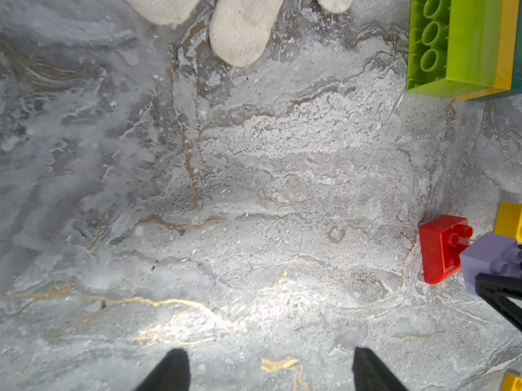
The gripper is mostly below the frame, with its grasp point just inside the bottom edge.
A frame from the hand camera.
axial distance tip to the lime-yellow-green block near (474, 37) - 0.14 meters.
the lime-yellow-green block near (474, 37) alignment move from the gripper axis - 0.13 meters to the right / 0.10 meters up.
